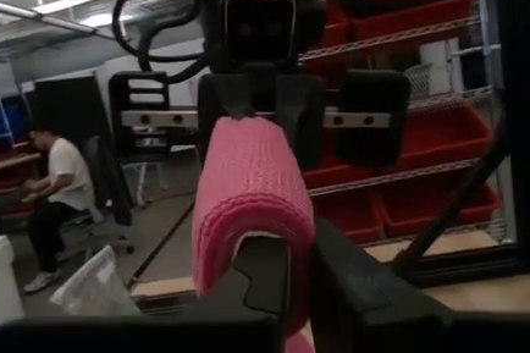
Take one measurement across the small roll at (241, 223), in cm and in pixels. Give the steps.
True size ≈ 3.0 cm
Opposite edges: (193, 219), (314, 229)
Size in pixels = √((314 - 193)² + (229 - 219)²) = 121 px
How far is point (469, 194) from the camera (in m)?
0.614
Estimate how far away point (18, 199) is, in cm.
314.1
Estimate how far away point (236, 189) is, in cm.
9.4
